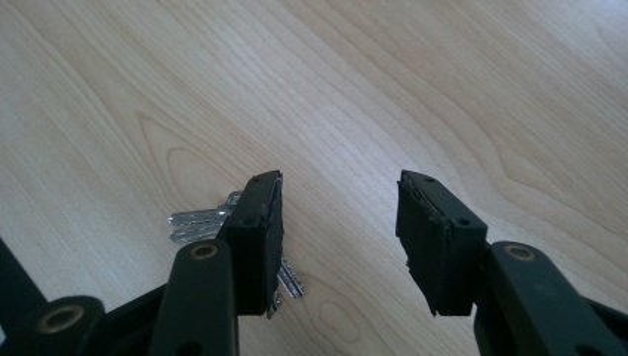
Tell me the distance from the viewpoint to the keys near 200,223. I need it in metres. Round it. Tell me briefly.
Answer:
Looking through the camera, the keys near 200,223 is about 0.17 metres away.
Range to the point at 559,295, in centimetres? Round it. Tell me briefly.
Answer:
In this image, the depth of the point at 559,295 is roughly 6 centimetres.
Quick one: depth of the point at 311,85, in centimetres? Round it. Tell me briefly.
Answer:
From the viewpoint of this photo, the point at 311,85 is 19 centimetres away.
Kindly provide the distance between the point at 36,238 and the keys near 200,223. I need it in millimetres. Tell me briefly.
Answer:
The real-world distance between the point at 36,238 and the keys near 200,223 is approximately 92 millimetres.
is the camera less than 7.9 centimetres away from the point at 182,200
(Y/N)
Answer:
N.
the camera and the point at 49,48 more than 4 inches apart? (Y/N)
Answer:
Y.
